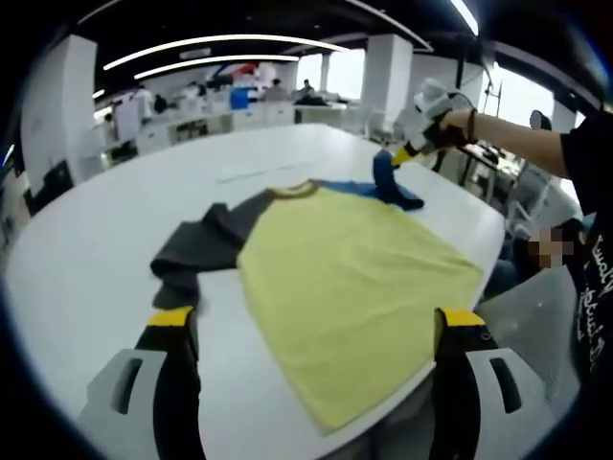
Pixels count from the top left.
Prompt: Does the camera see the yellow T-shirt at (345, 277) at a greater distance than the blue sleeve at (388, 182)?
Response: no

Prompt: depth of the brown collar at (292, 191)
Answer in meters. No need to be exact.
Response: 0.46 meters.

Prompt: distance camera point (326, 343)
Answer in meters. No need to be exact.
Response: Somewhere near 0.20 meters.

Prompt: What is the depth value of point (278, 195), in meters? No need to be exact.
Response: Roughly 0.44 meters from the viewpoint.

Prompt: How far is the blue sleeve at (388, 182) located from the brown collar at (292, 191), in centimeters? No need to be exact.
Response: I'd say 22 centimeters.

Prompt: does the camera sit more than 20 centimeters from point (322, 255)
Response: yes

